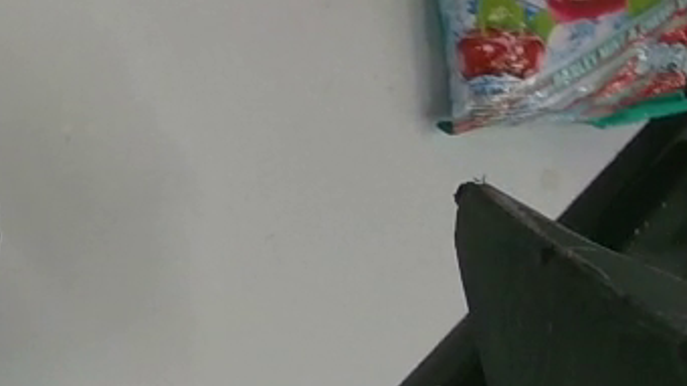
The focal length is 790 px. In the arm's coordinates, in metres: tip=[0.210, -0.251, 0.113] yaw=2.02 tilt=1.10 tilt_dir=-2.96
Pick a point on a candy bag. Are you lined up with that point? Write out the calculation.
Candy bag: at (562, 3)
Going straight down, the gripper lands at: (68, 217)
Offset right in the picture ≈ 0.183 m
Offset up in the picture ≈ 0.083 m
Picture right, in the arm's axes = (cos(yaw), sin(yaw)) = (cos(2.02), sin(2.02)) = (-0.434, 0.901)
Picture up, in the arm's axes = (-sin(yaw), cos(yaw)) = (-0.901, -0.434)
Move = offset right × picture right + offset up × picture up = 0.183 × (-0.434, 0.901) + 0.083 × (-0.901, -0.434) = (-0.154, 0.129) m
New position = tip + move = (0.210, -0.251) + (-0.154, 0.129) = (0.056, -0.122) m
Distance to move = √((-0.154)² + 0.129²) = 0.201 m
Lined up (within 0.02 m)? 0.201 ≥ 0.02, so no
